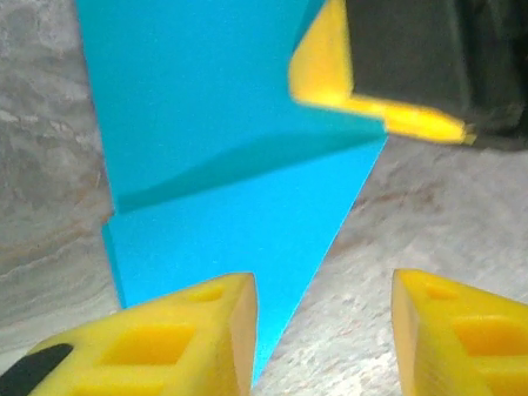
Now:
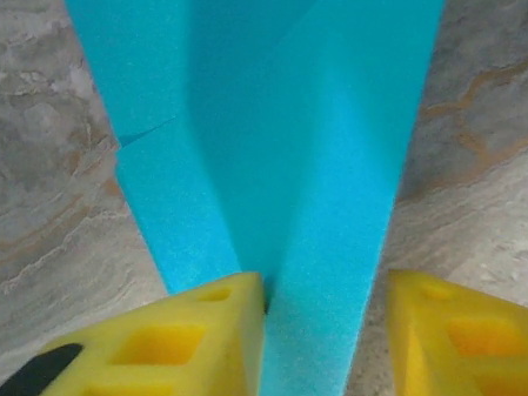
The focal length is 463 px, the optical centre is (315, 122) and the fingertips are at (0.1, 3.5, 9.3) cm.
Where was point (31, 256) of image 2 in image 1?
[23, 260]
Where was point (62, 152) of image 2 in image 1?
[72, 187]
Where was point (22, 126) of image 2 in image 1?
[43, 160]
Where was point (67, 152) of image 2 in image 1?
[76, 187]
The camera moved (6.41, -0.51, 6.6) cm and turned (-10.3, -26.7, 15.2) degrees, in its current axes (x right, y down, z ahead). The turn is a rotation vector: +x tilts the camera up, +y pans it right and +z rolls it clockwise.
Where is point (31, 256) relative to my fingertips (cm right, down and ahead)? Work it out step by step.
In image 1: (23, 260)
Lens distortion: small
With the camera's turn undone = (23, 260) rotated by (10.3, 26.7, -15.2) degrees = (301, 193)
Disparity in x = 301 - 31 = 270 px
Pixels from centre = 301 - 315 = -14 px
Depth = (focal length * move right - pixels from centre * move ahead) / disparity = (463 * 6.41 - (-14) * 6.6) / 270 = (2967.83 - (-92.4)) / 270 = 3060.23 / 270 = 11.3 cm
Right of the camera = (x - centre x) * depth / focal length = (31 - 315) * 11.3 / 463 = -6.9 cm
Down from the camera = (y - centre y) * depth / focal length = (256 - 122) * 11.3 / 463 = 3.3 cm
Offset = (right, down, depth) - fingertips = (-6.9, 3.3, 11.3) - (0.1, 3.5, 9.3) = (-7.0, -0.2, 2.0) cm
Would the fingertips close on that exact spot? no
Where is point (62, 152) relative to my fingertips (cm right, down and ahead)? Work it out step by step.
In image 1: (72, 187)
Lens distortion: small
With the camera's turn undone = (72, 187) rotated by (10.3, 26.7, -15.2) degrees = (318, 127)
Disparity in x = 318 - 62 = 256 px
Pixels from centre = 318 - 315 = 3 px
Depth = (focal length * move right - pixels from centre * move ahead) / disparity = (463 * 6.41 - 3 * 6.6) / 256 = (2967.83 - 19.8) / 256 = 2948.03 / 256 = 11.5 cm
Right of the camera = (x - centre x) * depth / focal length = (62 - 315) * 11.5 / 463 = -6.3 cm
Down from the camera = (y - centre y) * depth / focal length = (152 - 122) * 11.5 / 463 = 0.7 cm
Offset = (right, down, depth) - fingertips = (-6.3, 0.7, 11.5) - (0.1, 3.5, 9.3) = (-6.4, -2.8, 2.2) cm
Would the fingertips close on that exact spot? no
